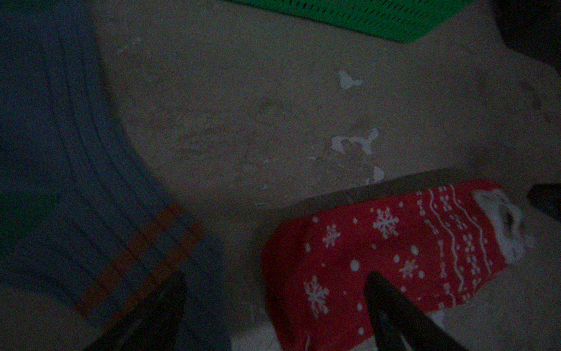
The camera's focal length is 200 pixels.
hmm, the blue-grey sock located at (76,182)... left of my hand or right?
Easy: left.
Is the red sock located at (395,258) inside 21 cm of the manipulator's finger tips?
Yes.
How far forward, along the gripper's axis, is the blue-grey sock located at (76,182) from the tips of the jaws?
About 3.4 cm, forward only.
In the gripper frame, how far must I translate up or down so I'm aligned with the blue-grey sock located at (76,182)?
3.3 cm up in the wrist view.
